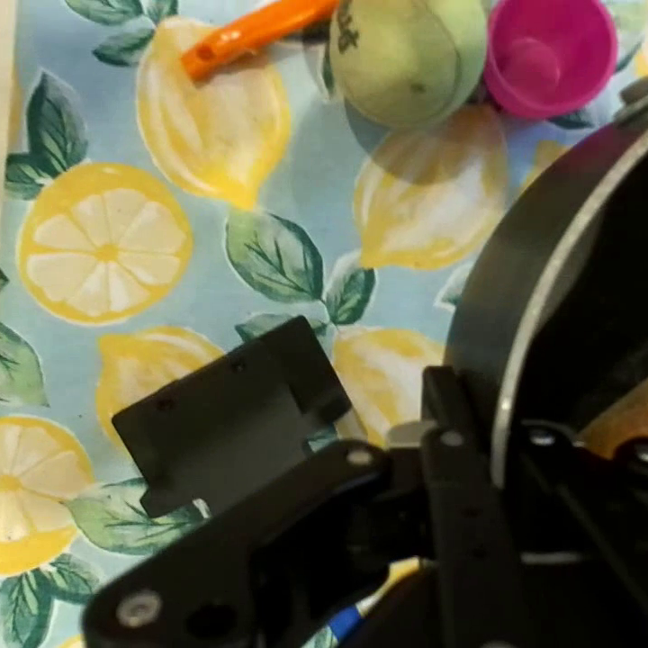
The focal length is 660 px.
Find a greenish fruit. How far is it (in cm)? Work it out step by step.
Location: (409, 43)
Endpoints: (330, 63), (483, 63)
Apparent size = 483 - 330 = 153 px
True size ≈ 6.3 cm
Depth = focal length × true size / apparent size = 660 × 6.3 / 153 = 27.2 cm
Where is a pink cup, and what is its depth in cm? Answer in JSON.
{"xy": [553, 46], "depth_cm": 31.5}
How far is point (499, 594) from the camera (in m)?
0.078
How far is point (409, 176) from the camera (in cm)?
31.8
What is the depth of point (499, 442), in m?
0.127
